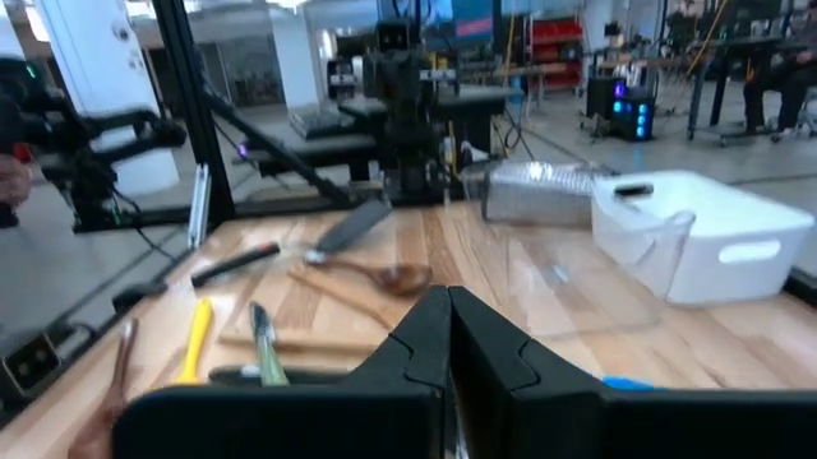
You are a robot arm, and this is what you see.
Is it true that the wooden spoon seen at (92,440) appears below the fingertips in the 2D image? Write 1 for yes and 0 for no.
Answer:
1.
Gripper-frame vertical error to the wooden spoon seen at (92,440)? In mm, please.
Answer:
196 millimeters down.
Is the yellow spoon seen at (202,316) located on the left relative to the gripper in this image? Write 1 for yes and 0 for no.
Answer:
1
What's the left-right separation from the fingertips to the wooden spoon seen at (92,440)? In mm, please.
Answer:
245 millimeters to the left.
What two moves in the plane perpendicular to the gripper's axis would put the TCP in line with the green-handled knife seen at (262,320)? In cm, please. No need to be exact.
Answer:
17 centimeters to the left, then 19 centimeters down.
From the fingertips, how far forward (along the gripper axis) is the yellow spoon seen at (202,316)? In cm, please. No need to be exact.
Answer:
About 30 centimeters.
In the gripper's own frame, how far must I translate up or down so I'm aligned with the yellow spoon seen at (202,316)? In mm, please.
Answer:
192 millimeters down.
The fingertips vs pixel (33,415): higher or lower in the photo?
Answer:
Higher.
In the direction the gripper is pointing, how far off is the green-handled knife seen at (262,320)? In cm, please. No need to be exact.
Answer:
About 28 centimeters.
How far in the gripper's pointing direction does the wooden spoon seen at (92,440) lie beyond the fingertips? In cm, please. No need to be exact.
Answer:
About 13 centimeters.
